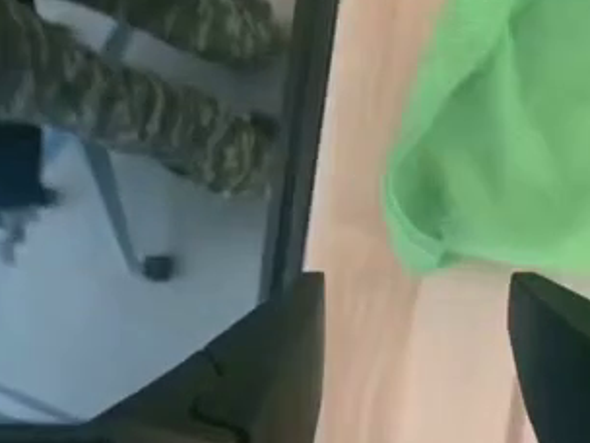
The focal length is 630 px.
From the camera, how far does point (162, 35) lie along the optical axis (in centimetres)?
109.9

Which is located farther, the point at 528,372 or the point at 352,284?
the point at 352,284

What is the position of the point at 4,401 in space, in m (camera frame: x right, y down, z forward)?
(-0.677, 0.421, 1.577)

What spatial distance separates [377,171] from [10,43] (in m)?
0.62

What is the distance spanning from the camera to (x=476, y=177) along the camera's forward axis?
245mm

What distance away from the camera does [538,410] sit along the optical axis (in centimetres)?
9.2

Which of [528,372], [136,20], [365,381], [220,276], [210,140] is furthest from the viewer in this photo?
[220,276]

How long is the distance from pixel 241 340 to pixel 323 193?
203mm

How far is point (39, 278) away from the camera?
4.972 ft

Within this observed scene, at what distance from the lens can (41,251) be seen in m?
1.51

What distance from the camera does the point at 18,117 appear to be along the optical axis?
822mm

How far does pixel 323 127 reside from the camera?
278 mm

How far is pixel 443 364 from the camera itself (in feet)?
0.83

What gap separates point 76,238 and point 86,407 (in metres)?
0.37

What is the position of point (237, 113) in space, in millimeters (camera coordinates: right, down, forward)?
(-103, -201, 1181)

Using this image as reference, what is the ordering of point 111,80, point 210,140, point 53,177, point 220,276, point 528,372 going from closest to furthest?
point 528,372 → point 111,80 → point 210,140 → point 220,276 → point 53,177

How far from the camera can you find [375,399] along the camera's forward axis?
0.27 metres

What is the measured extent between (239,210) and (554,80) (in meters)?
1.05

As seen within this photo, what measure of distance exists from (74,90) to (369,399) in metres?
0.70

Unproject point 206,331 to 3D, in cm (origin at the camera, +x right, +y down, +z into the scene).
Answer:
(-17.2, 21.8, 130.2)

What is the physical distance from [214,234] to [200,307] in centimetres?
15.3

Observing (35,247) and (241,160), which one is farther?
(35,247)

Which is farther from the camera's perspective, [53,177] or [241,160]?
[53,177]
